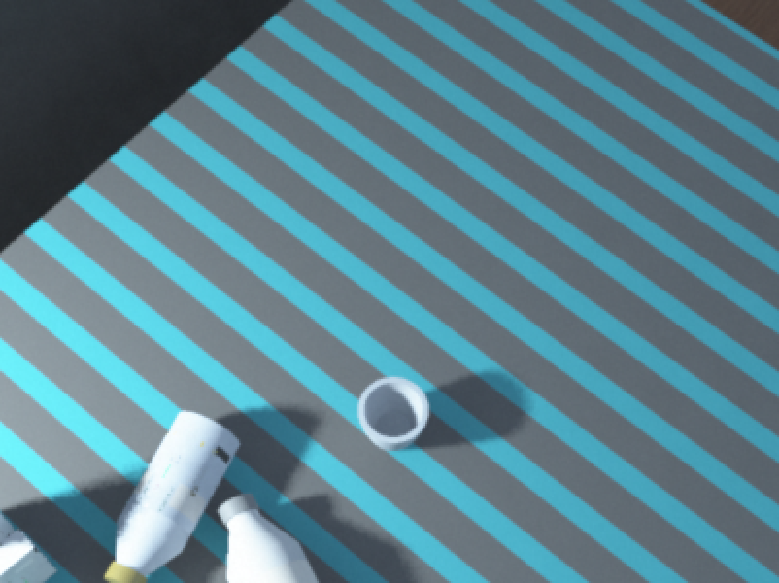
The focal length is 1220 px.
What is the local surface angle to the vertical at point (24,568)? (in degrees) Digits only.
1
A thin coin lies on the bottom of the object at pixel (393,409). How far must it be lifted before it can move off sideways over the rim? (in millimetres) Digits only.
44
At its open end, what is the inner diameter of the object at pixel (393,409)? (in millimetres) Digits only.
48
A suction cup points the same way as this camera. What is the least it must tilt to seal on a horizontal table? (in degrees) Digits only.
27
